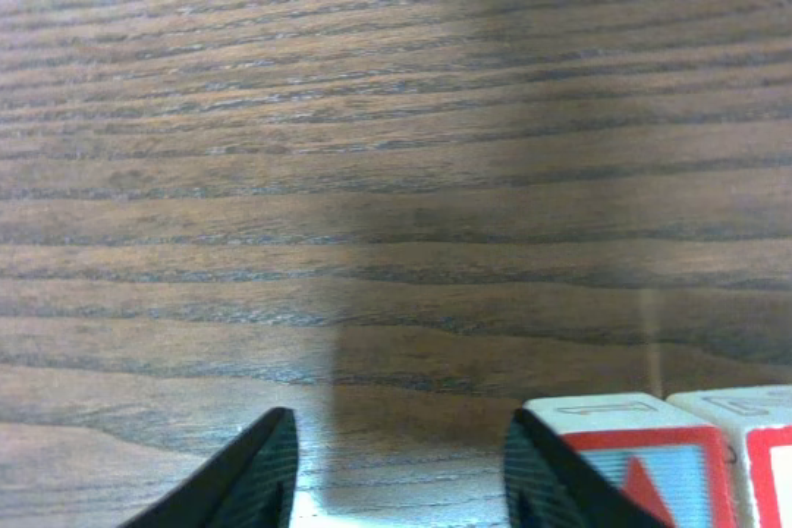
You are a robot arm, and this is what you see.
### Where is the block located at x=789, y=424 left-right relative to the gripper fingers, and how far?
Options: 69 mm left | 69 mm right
69 mm right

